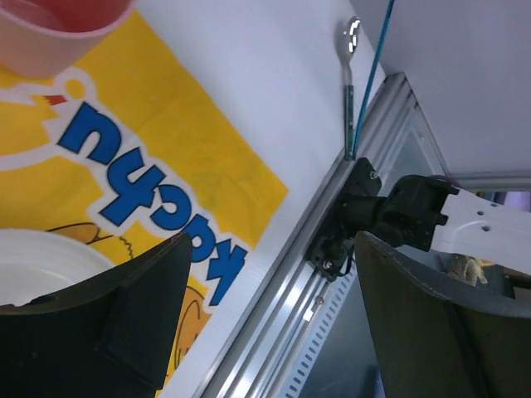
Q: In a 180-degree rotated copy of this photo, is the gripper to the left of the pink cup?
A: Yes.
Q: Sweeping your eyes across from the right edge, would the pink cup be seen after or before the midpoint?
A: After.
